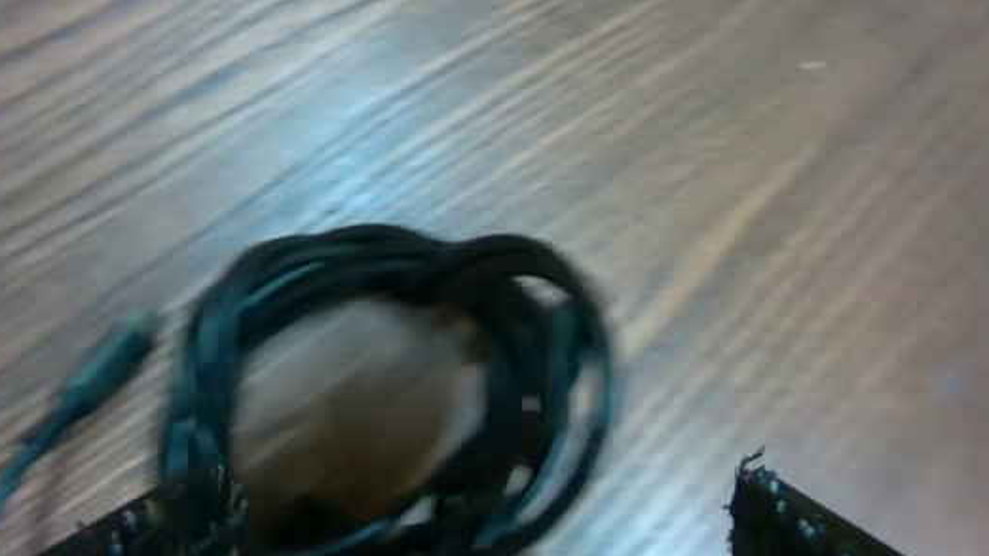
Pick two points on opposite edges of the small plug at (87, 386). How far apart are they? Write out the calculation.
Actual size ≈ 4.4 cm
Edges: (34, 440), (156, 318)
Size in the image = √((156 - 34)² + (440 - 318)²) = 173 px
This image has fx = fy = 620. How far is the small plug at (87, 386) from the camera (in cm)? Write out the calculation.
Distance from the camera = focal length × actual size / size in the image = 620 × 4.4 / 173 = 15.8 cm
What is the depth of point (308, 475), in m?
0.175
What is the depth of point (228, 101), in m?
0.175
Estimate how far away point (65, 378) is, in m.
0.165
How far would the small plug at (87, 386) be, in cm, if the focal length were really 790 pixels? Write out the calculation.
Distance from the camera = focal length × actual size / size in the image = 790 × 4.4 / 173 = 20.1 cm
